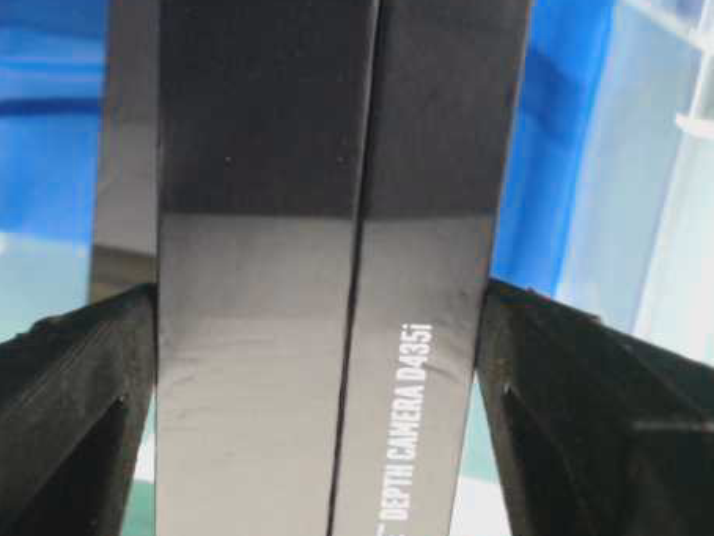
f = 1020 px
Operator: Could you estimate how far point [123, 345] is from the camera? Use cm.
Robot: 13.2 centimetres
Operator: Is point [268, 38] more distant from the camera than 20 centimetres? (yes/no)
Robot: No
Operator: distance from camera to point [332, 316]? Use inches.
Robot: 6.1 inches
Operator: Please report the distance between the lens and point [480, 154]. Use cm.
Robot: 14.4 centimetres
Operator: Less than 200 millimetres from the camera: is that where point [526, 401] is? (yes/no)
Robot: Yes
